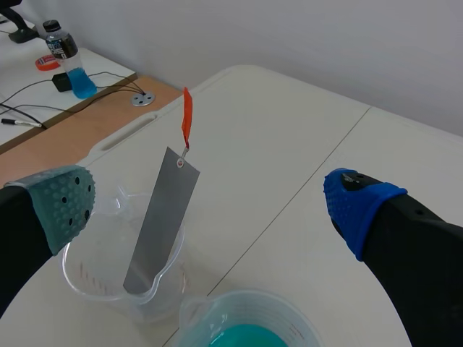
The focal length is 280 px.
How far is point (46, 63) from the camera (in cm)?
105.0
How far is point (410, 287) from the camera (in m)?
0.073
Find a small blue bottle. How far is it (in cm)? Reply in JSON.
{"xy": [61, 45], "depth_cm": 77.3}
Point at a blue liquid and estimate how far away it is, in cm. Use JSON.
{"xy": [84, 88], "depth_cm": 89.3}
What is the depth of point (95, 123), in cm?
82.4
